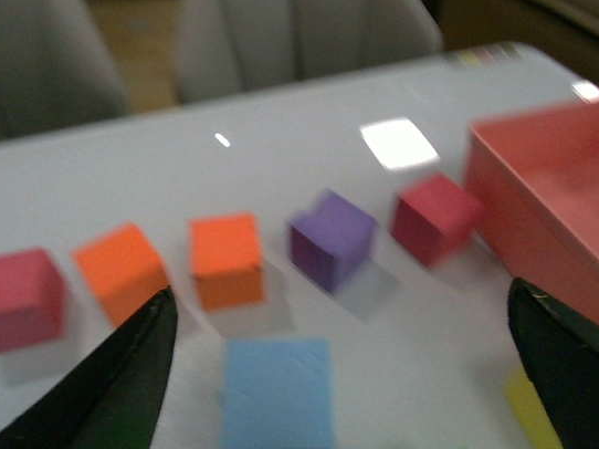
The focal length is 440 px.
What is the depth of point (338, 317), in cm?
38.5
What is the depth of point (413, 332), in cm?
37.7
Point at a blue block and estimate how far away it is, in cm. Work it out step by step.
Pixel: (276, 393)
Endpoints: (223, 393), (330, 393)
Size in pixels = 330 − 223 = 107 px
Actual size ≈ 6.8 cm
Depth = focal length × actual size / size in pixels = 440 × 6.8 / 107 = 28.0 cm
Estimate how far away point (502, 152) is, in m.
0.46
